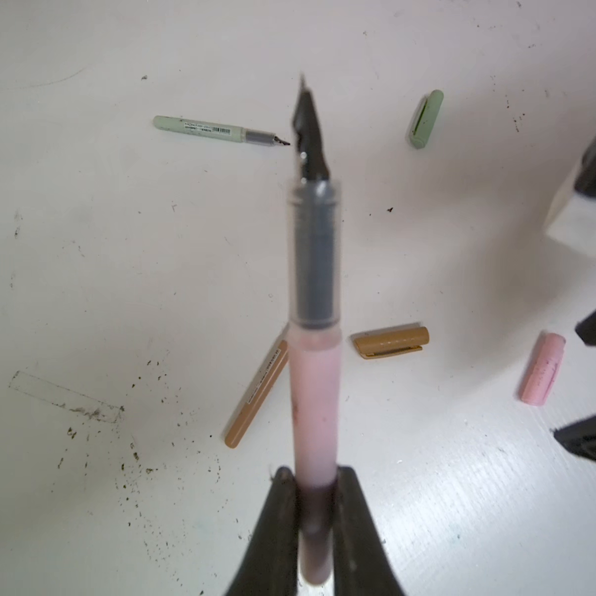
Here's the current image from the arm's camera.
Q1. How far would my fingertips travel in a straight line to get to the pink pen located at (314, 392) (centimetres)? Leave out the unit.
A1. 3.6

